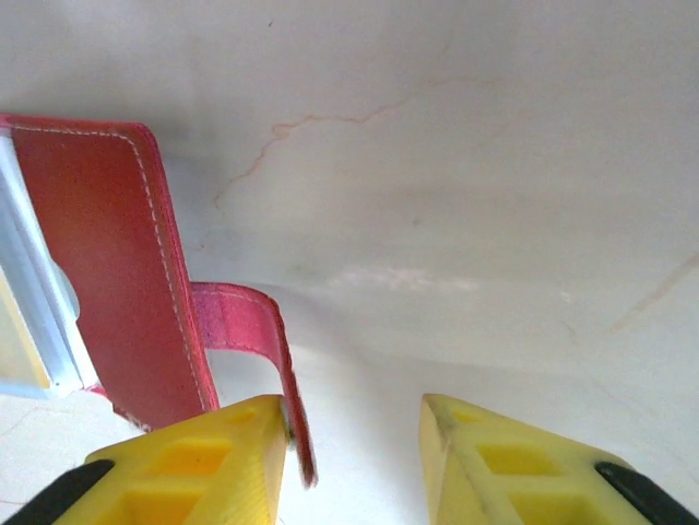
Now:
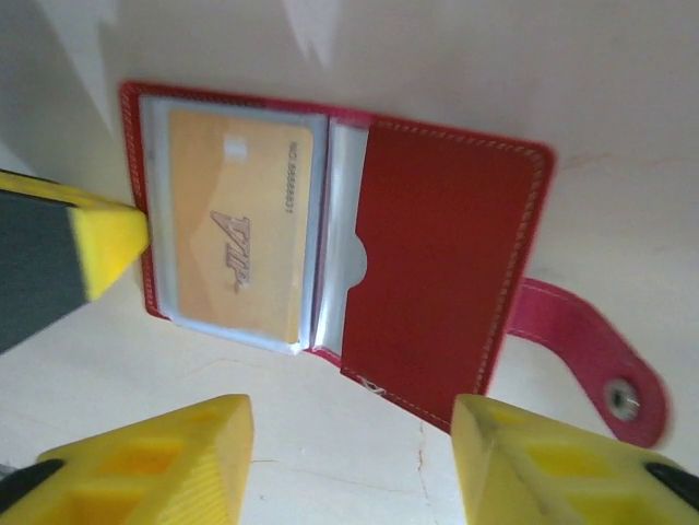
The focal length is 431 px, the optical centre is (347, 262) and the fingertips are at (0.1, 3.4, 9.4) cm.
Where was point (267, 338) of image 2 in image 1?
[23, 386]
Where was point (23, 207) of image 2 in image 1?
out of view
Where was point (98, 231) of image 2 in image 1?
out of view
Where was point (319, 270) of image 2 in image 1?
[53, 304]
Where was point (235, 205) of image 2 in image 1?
out of view
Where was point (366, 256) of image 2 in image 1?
[70, 282]
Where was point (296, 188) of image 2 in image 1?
out of view
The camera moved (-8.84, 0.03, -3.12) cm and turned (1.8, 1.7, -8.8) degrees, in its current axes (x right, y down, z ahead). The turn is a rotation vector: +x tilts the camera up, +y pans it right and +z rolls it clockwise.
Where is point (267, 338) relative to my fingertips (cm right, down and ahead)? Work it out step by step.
Match in image 1: (23, 386)
Lens distortion: small
With the camera's turn undone = (23, 386) rotated by (-1.8, -1.7, 8.8) degrees = (-17, 350)
Parallax in x = -17 − 267 = -284 px
Pixels from centre = -17 − 347 = -364 px
Depth = (focal length × move right − pixels from centre × move ahead) / parallax = (431 × (-8.84) − (-364) × (-3.12)) / (-284) = (-3810.04 − 1135.68) / (-284) = -4945.72 / (-284) = 17.4 cm
Right of the camera = (x − centre x) × depth / focal length = (267 − 347) × 17.4 / 431 = -3.2 cm
Down from the camera = (y − centre y) × depth / focal length = (338 − 262) × 17.4 / 431 = 3.1 cm
Offset = (right, down, depth) − fingertips = (-3.2, 3.1, 17.4) − (0.1, 3.4, 9.4) = (-3.3, -0.3, 8.0) cm
Between the fingers? no
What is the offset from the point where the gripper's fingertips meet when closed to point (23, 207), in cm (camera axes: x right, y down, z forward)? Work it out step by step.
Match in image 1: out of view, so can't triangulate
Depth ≈ 13.3 cm
Right of the camera = (x − centre x) × depth / focal length = (23 − 347) × 13.3 / 431 = -10.0 cm
Down from the camera = (y − centre y) × depth / focal length = (207 − 262) × 13.3 / 431 = -1.7 cm
Offset = (right, down, depth) − fingertips = (-10.0, -1.7, 13.3) − (0.1, 3.4, 9.4) = (-10.1, -5.1, 3.9) cm
Between the fingers? no
